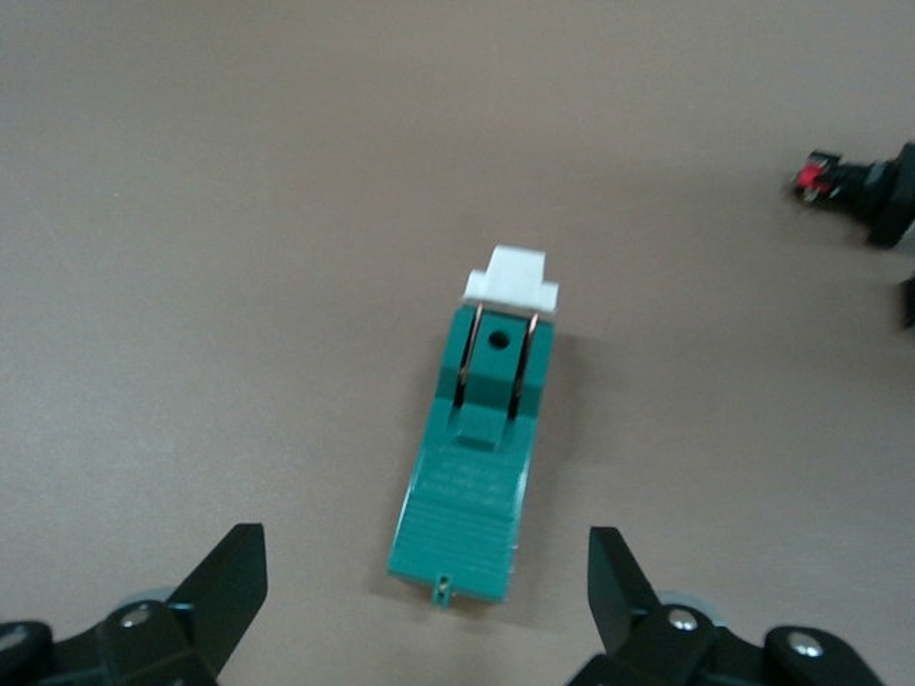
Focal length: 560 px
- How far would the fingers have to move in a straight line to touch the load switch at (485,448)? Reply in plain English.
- That's about 5.7 cm.
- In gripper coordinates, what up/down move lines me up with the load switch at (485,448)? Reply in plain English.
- The gripper should go 2.0 cm up.
